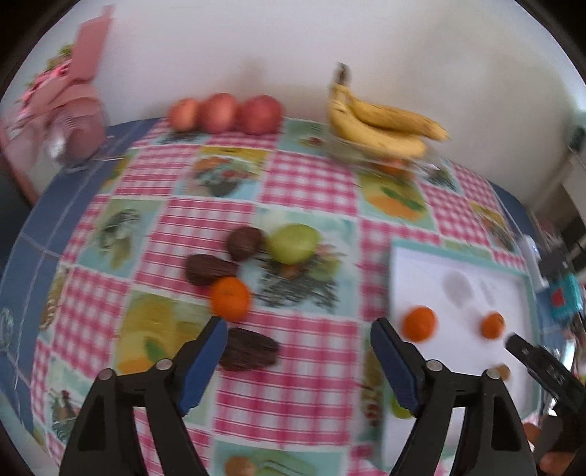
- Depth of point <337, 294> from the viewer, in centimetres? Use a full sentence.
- The camera sees point <337, 294> at a depth of 20.4 centimetres.
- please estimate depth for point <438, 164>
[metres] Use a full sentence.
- Seen from the camera, point <438, 164> lies at a depth of 0.246 metres.
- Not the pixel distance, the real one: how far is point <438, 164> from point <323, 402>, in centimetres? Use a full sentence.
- The estimated distance from point <323, 402> to point <438, 164> is 31.6 centimetres.
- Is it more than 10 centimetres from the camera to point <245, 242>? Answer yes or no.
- Yes.
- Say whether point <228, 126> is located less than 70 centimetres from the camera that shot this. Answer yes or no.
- Yes.
